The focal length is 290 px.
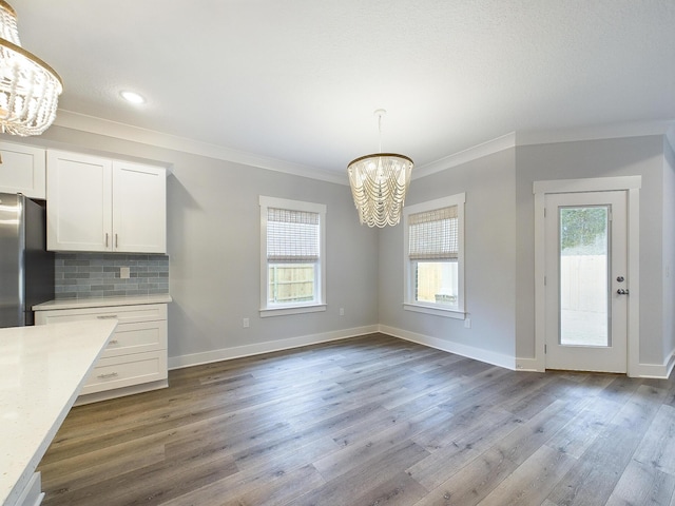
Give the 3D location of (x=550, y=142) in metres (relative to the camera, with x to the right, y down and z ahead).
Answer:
(2.41, -1.25, 3.31)

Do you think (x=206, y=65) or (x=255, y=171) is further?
(x=255, y=171)

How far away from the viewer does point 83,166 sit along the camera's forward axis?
8.96 feet

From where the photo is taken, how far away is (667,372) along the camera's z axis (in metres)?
3.14

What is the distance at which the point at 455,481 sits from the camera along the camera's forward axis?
5.56ft

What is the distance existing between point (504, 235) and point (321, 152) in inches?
98.5

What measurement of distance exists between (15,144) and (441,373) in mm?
4563

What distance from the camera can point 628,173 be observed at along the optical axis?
3154 mm

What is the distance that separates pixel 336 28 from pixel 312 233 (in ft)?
9.64

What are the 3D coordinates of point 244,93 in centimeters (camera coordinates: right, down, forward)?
(-81, -139, 254)

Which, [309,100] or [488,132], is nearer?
[309,100]

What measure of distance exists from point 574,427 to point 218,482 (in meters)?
2.53

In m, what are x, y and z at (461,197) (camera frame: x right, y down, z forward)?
(1.67, -0.75, 3.93)

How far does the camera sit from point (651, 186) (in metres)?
3.09

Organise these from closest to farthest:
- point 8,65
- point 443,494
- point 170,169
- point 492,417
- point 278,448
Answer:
1. point 8,65
2. point 443,494
3. point 278,448
4. point 492,417
5. point 170,169

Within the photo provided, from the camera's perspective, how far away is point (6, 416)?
0.67 meters

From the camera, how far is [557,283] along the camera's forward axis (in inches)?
130

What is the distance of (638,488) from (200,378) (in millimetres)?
3474

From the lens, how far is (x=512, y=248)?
3.42 metres

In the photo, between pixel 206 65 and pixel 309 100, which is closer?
pixel 206 65

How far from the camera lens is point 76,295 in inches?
116

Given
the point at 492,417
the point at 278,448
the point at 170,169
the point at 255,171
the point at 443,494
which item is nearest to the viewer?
the point at 443,494

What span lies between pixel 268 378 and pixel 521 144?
3.86 meters
